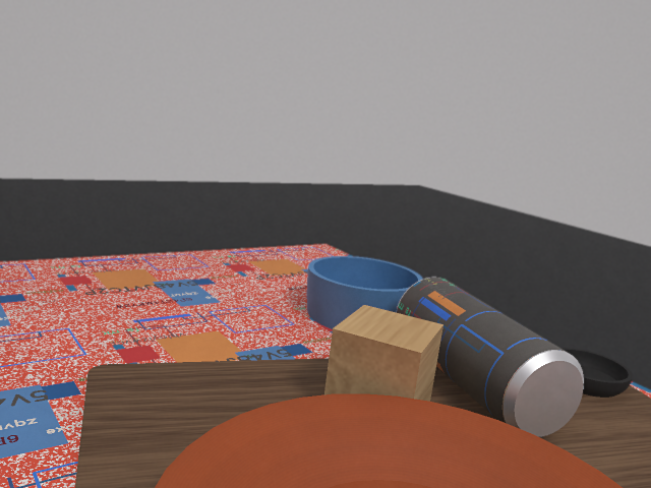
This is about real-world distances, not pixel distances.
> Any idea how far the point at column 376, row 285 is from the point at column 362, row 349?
216 millimeters
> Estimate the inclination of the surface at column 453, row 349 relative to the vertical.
10 degrees
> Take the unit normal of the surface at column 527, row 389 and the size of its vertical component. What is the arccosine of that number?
90 degrees
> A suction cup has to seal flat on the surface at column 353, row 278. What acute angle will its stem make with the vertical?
85 degrees
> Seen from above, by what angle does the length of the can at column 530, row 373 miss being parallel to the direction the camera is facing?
22 degrees
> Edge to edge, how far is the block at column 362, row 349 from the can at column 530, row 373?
12 millimeters
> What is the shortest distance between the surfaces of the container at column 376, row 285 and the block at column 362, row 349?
75 millimeters
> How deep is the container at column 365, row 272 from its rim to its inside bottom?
33 millimeters
